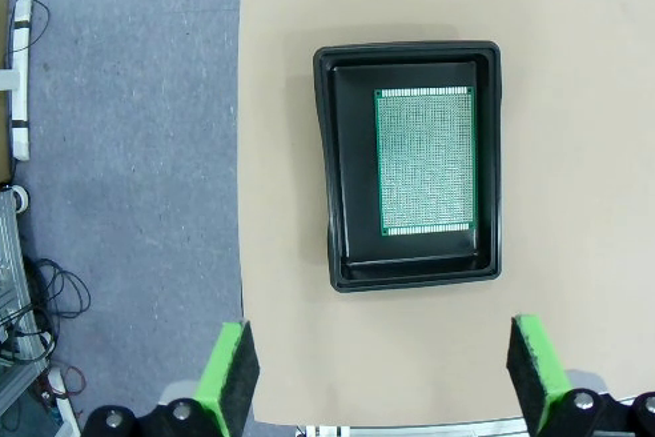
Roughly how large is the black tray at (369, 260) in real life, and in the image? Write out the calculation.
True span ≈ 18.9 cm
Opposite edges: (405, 43), (419, 285)
Span in the image = sqrt((419 - 405)^2 + (285 - 43)^2) = 242 px
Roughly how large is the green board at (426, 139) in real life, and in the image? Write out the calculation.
True span ≈ 11.9 cm
Opposite edges: (424, 89), (430, 232)
Span in the image = sqrt((430 - 424)^2 + (232 - 89)^2) = 143 px
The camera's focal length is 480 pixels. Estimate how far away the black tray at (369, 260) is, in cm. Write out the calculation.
Depth = focal length * true span / span in the image = 480 * 18.9 / 242 = 37.5 cm
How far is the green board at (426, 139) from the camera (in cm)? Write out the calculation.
Depth = focal length * true span / span in the image = 480 * 11.9 / 143 = 39.9 cm
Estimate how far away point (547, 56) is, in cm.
38.1
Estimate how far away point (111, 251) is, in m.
1.271
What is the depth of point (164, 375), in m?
1.366
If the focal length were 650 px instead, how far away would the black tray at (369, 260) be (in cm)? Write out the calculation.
Depth = focal length * true span / span in the image = 650 * 18.9 / 242 = 50.8 cm
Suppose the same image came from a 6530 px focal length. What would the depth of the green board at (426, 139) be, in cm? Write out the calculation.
Depth = focal length * true span / span in the image = 6530 * 11.9 / 143 = 543.4 cm
